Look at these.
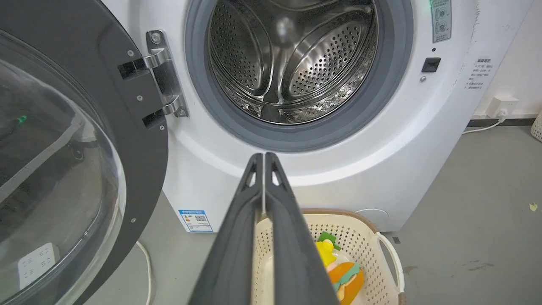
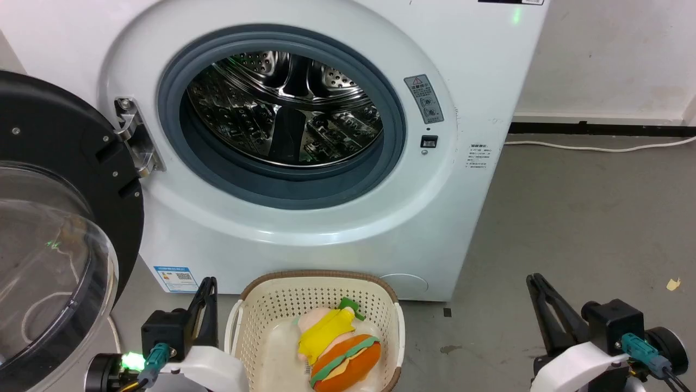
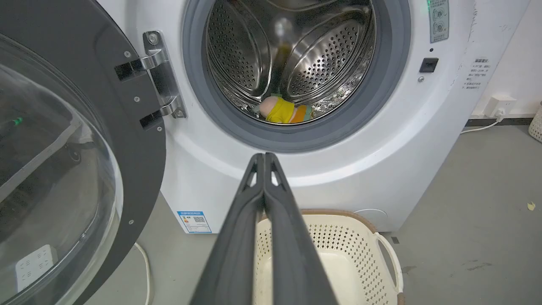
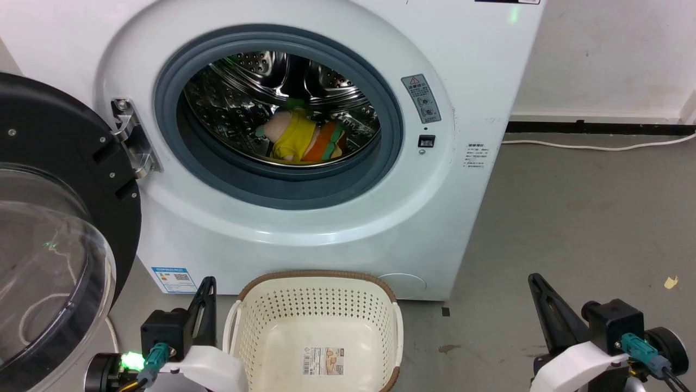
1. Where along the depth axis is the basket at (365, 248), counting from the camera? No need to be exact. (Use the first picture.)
49 centimetres.
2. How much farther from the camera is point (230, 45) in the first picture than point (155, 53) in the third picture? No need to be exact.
34 centimetres.
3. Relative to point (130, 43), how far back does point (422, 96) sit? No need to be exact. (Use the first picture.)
8 centimetres.
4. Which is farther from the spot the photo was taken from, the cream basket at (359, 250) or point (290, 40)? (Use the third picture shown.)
Point (290, 40).
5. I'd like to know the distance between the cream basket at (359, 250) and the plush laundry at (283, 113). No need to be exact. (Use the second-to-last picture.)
40 centimetres.
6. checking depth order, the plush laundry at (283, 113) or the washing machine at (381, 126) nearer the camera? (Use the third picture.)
The washing machine.
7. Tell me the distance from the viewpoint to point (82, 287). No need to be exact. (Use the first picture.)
21 centimetres.
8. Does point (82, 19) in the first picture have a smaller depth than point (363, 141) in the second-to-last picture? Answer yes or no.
Yes.
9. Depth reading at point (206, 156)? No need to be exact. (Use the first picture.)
43 centimetres.
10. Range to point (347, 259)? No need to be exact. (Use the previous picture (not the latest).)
54 centimetres.
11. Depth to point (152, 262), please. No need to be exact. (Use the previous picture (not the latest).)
58 centimetres.
